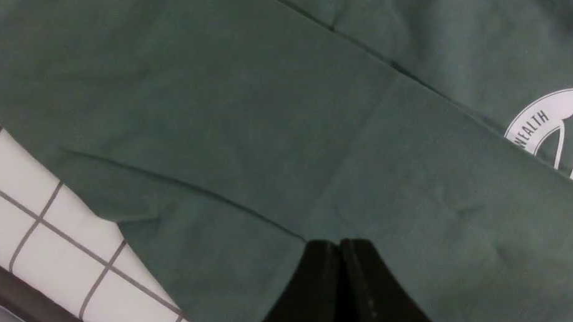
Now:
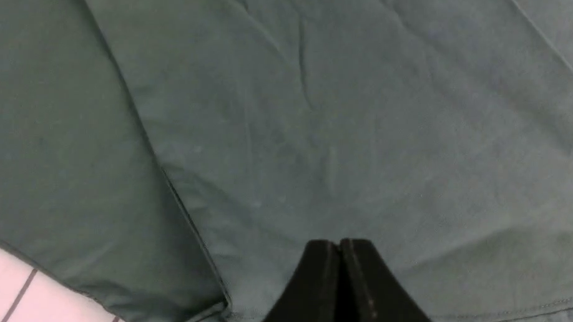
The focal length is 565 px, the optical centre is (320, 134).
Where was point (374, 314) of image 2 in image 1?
on the gripper
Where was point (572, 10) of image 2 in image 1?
out of view
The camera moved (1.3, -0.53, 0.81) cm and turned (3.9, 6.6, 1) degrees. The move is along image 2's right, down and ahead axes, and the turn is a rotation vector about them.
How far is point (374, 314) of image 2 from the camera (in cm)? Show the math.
Same point in image 1: it moves with the camera, so can't triangulate
Depth ≈ 8.4 cm
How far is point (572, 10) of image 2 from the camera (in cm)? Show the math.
Same point in image 1: out of view, so can't triangulate
Depth ≈ 29.9 cm
